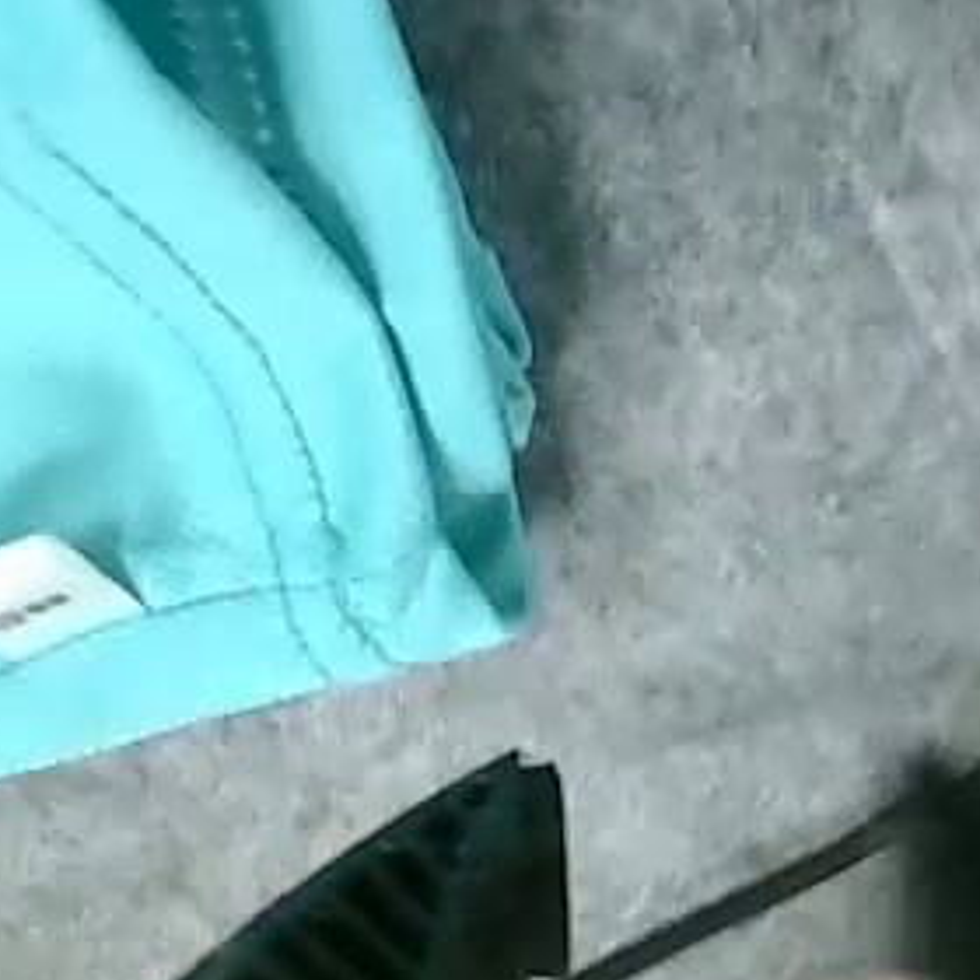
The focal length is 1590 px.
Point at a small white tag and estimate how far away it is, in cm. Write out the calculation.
Pixel: (22, 603)
Edges: (4, 544), (43, 649)
Size in the image = √((43 − 4)² + (649 − 544)²) = 112 px
Physical size ≈ 1.2 cm
Depth = focal length × physical size / size in the image = 1590 × 1.2 / 112 = 17.0 cm
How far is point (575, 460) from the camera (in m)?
0.167
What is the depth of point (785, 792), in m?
0.184
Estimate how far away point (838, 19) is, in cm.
14.5
